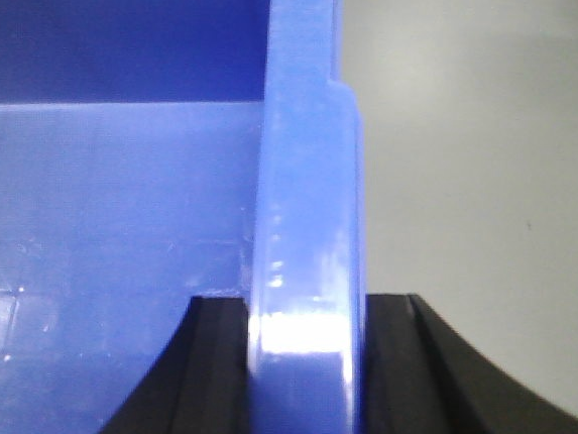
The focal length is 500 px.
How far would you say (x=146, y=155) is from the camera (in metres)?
0.298

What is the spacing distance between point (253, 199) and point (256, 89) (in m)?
0.066

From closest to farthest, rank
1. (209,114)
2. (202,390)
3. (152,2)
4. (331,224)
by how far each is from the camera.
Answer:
1. (202,390)
2. (331,224)
3. (152,2)
4. (209,114)

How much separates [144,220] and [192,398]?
218 millimetres

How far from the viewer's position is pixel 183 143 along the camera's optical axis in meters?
0.299

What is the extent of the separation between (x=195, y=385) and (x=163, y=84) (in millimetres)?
240

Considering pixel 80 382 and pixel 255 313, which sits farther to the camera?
pixel 80 382

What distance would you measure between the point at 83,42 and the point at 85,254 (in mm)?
115

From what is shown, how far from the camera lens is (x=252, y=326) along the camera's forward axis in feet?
0.310

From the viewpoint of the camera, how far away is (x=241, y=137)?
299 millimetres

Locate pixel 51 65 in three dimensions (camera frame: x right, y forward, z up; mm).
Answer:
(-133, 280, 85)

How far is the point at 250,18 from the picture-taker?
241mm

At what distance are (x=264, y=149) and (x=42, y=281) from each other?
0.220 m

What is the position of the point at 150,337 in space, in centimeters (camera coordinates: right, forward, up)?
(-7.1, 26.4, -6.2)

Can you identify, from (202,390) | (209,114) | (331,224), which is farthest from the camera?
(209,114)

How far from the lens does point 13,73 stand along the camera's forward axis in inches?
11.38

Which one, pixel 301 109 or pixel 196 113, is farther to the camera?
pixel 196 113

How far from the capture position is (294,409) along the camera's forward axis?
9.0 centimetres

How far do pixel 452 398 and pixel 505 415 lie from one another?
1.0cm

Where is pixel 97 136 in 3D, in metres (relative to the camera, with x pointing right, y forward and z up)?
(-0.117, 0.306, 0.049)

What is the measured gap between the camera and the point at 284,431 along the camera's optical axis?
0.290 feet

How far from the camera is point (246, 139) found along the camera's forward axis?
0.298m

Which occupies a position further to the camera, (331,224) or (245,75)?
(245,75)
